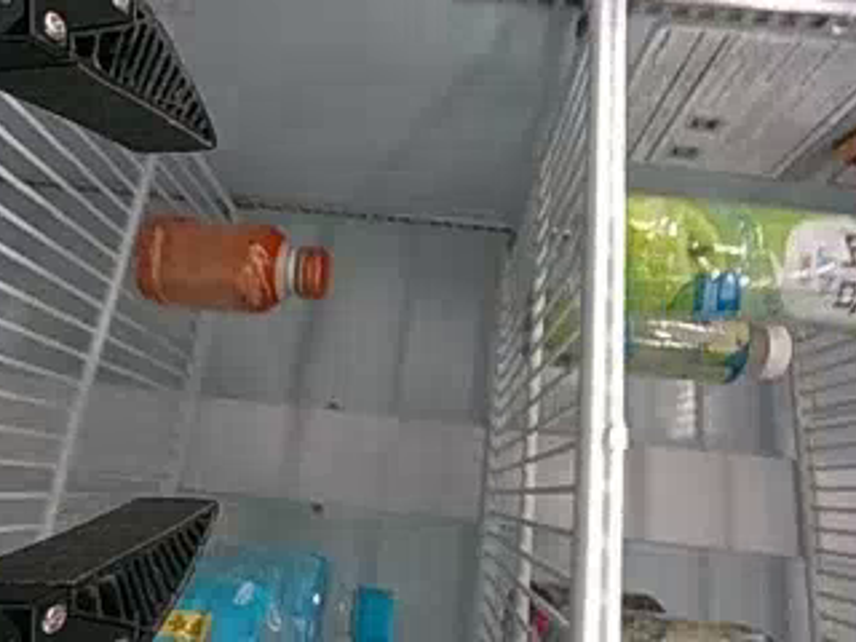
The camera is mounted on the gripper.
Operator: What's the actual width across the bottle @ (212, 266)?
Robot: 0.057 m
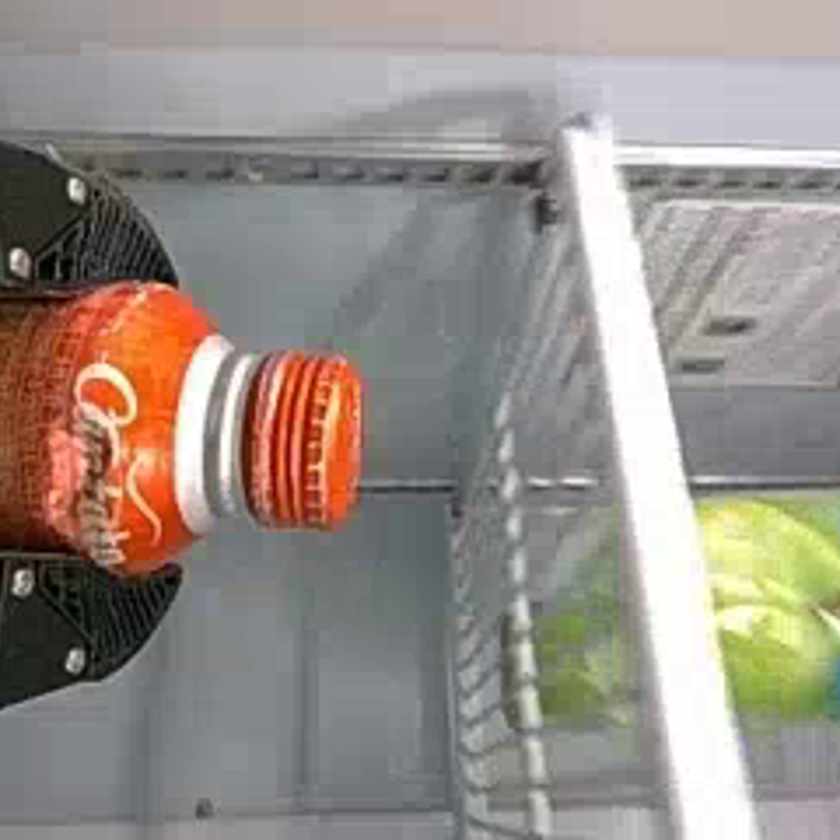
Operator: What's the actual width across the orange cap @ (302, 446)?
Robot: 0.024 m
